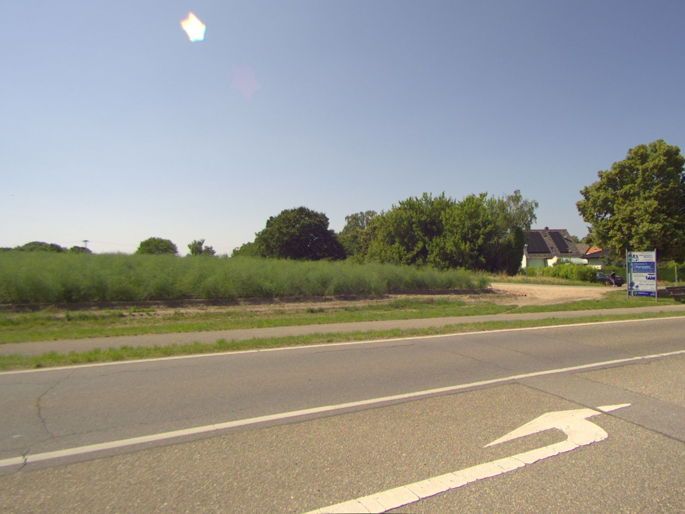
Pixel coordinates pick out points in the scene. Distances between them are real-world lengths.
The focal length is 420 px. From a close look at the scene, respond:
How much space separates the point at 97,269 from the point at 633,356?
61.1ft

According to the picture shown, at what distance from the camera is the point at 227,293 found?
18014 mm

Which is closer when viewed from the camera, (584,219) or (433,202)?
(584,219)

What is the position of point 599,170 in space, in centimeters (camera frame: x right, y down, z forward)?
(1795, -578, 2836)

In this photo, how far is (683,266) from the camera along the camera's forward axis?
152 feet

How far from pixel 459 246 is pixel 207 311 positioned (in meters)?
46.9

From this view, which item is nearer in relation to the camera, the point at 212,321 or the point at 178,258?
the point at 212,321

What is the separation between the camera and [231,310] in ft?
51.8

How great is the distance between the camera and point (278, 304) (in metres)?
17.3

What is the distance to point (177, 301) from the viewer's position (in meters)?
17.0

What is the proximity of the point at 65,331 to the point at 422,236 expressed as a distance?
56.2 metres

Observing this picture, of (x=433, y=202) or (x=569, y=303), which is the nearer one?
(x=569, y=303)

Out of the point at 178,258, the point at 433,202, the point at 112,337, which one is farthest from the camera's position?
the point at 433,202

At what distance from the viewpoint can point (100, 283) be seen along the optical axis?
1635 centimetres

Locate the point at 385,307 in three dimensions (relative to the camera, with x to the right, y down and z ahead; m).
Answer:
(1.86, 2.12, 18.12)

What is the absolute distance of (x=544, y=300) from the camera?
70.9ft

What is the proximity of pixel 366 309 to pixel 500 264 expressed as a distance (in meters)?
45.9

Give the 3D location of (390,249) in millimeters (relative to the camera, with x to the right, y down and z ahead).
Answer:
(7534, -1061, 65380)

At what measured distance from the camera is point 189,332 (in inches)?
450

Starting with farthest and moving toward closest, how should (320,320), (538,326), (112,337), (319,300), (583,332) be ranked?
(319,300)
(320,320)
(112,337)
(538,326)
(583,332)

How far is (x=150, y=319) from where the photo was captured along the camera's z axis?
1424cm

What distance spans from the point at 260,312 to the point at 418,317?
600 cm

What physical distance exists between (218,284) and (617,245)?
78.4 feet
